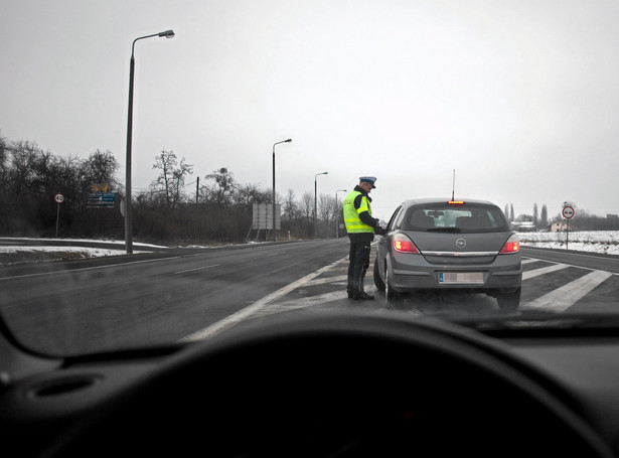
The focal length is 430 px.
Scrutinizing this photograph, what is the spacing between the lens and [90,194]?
24.8m

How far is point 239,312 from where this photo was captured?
16.9 feet

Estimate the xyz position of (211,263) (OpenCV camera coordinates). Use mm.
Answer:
(-2932, 1028, 13047)

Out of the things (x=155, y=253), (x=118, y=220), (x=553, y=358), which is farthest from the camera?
(x=118, y=220)

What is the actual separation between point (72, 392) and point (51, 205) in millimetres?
23985

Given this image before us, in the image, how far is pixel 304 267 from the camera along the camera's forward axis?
11.4 meters

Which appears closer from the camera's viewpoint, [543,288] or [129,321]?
[129,321]

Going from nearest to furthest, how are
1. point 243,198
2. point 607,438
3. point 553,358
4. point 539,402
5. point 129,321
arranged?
point 539,402 → point 607,438 → point 553,358 → point 129,321 → point 243,198

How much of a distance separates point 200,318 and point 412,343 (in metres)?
4.15

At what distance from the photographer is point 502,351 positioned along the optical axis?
3.22ft

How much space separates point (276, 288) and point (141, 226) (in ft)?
75.2

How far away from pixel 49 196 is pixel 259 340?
25312 millimetres

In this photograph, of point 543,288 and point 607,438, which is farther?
point 543,288

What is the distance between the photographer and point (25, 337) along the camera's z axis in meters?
2.71

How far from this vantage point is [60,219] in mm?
21906

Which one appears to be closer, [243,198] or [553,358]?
[553,358]

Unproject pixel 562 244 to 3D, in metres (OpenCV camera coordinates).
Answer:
(20.67, 1.23, 35.53)

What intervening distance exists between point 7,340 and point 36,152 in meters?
30.4

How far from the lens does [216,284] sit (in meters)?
7.92

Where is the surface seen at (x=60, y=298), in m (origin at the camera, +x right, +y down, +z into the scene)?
(-3.59, 1.00, 6.28)

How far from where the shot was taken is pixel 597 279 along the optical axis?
835 cm

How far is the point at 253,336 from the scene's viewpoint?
2.98ft

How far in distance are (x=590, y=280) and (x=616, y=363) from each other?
7517 millimetres
